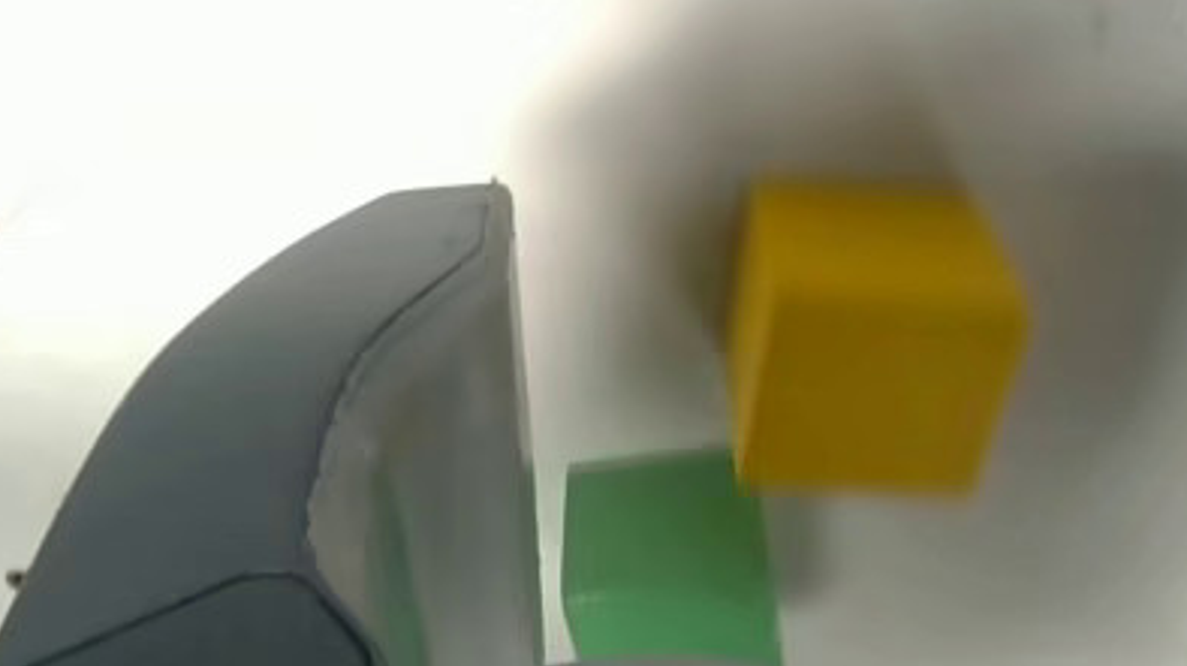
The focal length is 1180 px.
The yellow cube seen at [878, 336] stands 1.6 inches high.
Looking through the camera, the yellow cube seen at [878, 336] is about 7.3 inches away.
